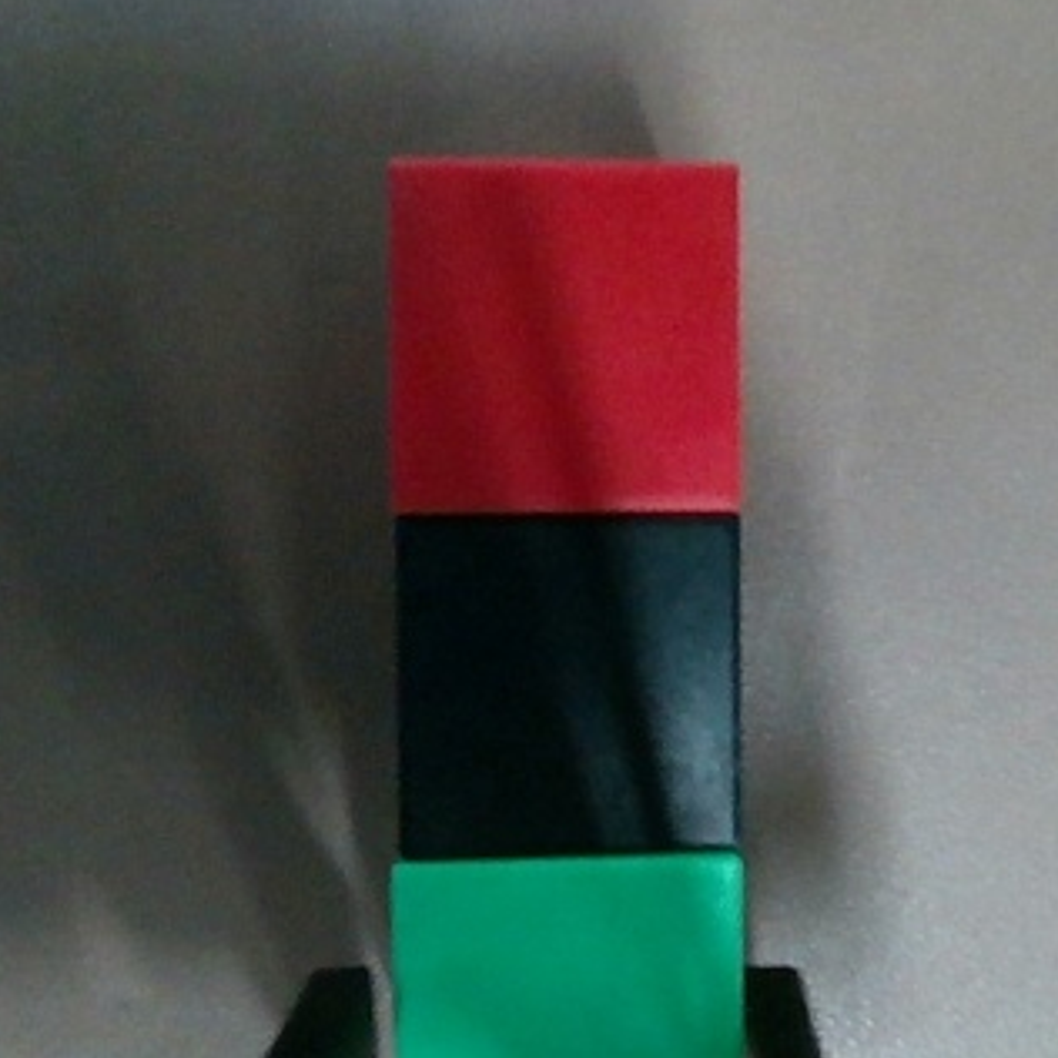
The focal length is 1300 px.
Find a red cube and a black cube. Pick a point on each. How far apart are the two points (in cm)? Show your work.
Red cube: pixel (570, 339), depth ≈ 12.5 cm
Black cube: pixel (570, 688), depth ≈ 12.7 cm
Offset in the image plane ≈ 3.4 cm
Depth offset = 12.7 - 12.5 = 0.2 cm
Total distance = √(offset in the image plane² + depth offset²) = √(3.4² + 0.2²) = 3.4 cm
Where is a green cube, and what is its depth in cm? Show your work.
Position in the image: (570, 1032)
Edges: (396, 1033), (741, 1024)
Apparent span = √((741 - 396)² + (1033 - 1024)²) = 345 px
True span ≈ 3.4 cm
Distance = focal length × true span / apparent span = 1300 × 3.4 / 345 = 12.8 cm
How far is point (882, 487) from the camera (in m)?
0.167
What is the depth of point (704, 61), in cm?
16.3
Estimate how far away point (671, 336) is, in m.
0.126
